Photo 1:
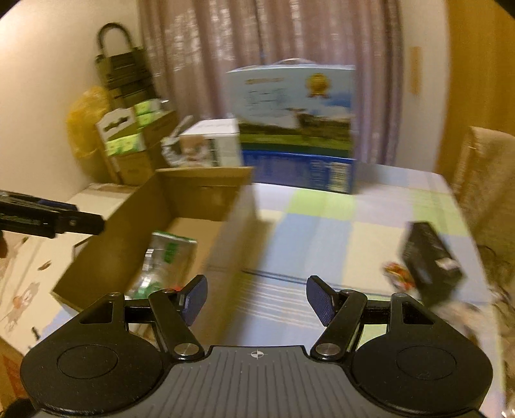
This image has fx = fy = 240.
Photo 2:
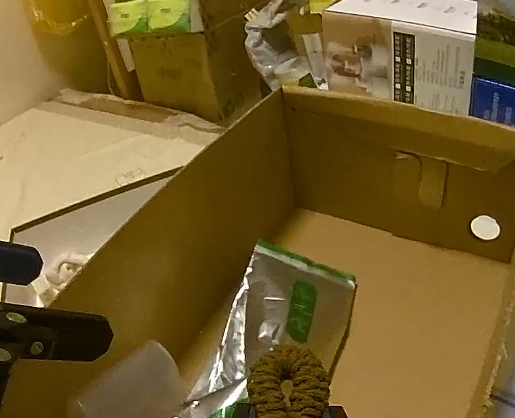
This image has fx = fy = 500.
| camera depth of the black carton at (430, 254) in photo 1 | 11 inches |
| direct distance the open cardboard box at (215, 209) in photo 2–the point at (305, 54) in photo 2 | 35 inches |
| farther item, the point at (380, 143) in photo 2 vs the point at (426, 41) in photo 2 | the point at (426, 41) in photo 2 |
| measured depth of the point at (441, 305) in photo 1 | 11 inches |
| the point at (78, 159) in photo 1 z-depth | 53 inches |
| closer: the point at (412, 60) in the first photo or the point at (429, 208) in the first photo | the point at (429, 208) in the first photo |
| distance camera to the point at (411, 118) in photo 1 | 34 inches |
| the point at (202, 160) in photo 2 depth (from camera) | 13 inches |
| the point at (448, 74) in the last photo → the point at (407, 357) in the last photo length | 13 inches |
